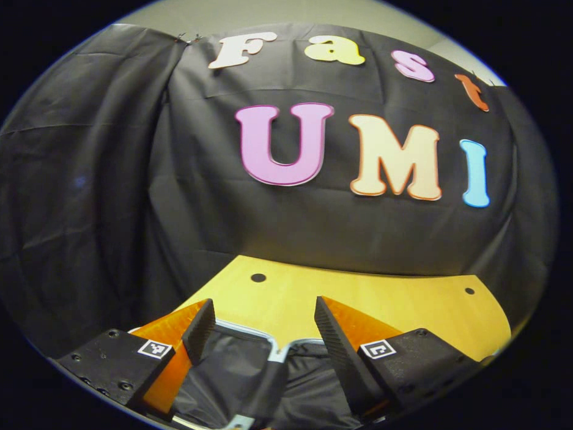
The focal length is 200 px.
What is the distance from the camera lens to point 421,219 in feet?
1.816

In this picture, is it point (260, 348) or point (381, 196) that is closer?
point (260, 348)

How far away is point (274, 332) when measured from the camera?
0.378 meters

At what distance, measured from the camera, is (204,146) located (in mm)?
632

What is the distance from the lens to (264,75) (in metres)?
0.519

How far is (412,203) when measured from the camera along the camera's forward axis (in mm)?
548

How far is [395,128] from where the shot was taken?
49.6cm

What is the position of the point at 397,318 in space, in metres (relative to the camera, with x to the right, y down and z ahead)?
(0.316, 0.313, 0.403)

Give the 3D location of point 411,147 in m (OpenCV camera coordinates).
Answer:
(0.408, -0.246, 0.502)

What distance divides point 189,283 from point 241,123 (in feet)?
2.590

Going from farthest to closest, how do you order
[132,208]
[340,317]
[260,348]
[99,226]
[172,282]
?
1. [172,282]
2. [132,208]
3. [99,226]
4. [260,348]
5. [340,317]

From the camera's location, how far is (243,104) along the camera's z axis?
22.20 inches

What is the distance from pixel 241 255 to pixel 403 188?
651 millimetres

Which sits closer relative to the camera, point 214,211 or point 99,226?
point 99,226

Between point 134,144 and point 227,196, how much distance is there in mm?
451

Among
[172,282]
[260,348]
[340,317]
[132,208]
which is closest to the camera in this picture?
[340,317]

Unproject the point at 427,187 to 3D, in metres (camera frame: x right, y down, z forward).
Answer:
(0.475, -0.107, 0.525)

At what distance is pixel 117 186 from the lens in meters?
0.497

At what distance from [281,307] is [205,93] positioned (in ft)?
2.888

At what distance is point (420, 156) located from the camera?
1.653ft

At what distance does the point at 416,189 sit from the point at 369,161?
19.5cm

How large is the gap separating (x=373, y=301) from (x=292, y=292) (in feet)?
0.830

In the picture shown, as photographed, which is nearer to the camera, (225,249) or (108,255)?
(108,255)
